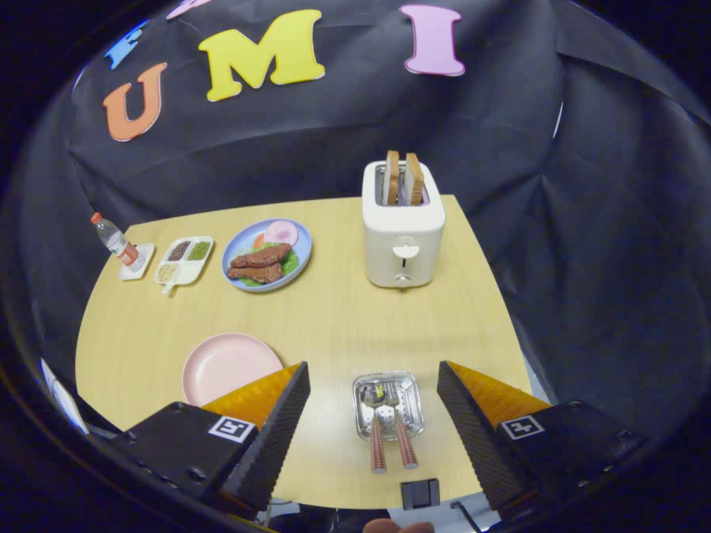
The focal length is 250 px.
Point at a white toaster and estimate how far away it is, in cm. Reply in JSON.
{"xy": [402, 225], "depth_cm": 33.9}
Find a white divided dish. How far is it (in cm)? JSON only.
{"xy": [186, 267], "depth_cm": 45.9}
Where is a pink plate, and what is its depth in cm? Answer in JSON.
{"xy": [231, 359], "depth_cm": 34.0}
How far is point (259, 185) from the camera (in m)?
0.680
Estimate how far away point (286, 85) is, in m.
0.445
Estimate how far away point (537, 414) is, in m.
0.064
